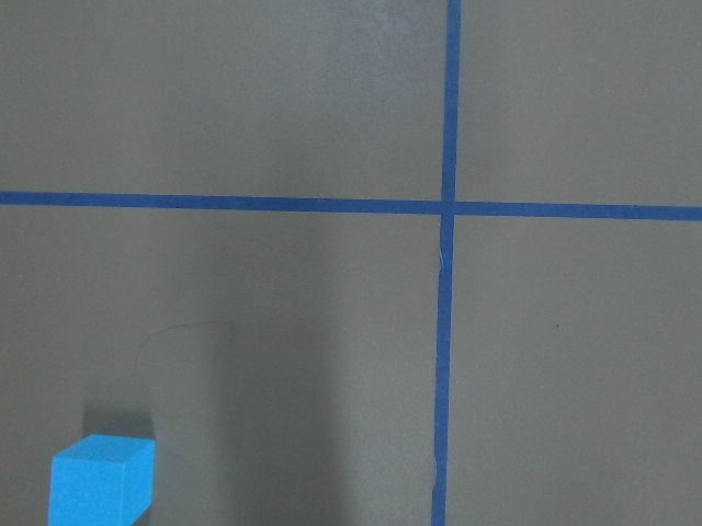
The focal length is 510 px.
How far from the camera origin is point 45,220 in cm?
39.0

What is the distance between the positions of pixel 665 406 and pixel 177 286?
1.230ft

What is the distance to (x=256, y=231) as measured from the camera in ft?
1.261

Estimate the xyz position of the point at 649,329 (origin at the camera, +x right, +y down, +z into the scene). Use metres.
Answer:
(0.220, 0.051, 0.372)

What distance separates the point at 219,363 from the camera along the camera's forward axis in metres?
0.384

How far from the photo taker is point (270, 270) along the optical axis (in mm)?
384

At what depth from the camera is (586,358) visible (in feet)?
1.227

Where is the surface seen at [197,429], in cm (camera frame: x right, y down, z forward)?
(-11.6, 12.8, 38.4)

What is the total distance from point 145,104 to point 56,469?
26.9cm

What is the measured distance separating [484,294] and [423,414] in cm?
10.1

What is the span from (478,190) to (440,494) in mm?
230

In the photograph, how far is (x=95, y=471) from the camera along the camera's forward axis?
0.339 meters

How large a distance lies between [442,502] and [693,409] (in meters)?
0.197

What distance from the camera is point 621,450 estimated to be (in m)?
0.372

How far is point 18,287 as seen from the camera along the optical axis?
39.0 centimetres

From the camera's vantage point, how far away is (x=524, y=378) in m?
0.376

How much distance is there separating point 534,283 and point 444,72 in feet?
0.562

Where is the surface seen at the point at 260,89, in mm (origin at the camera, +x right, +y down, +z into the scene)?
(-69, -131, 385)
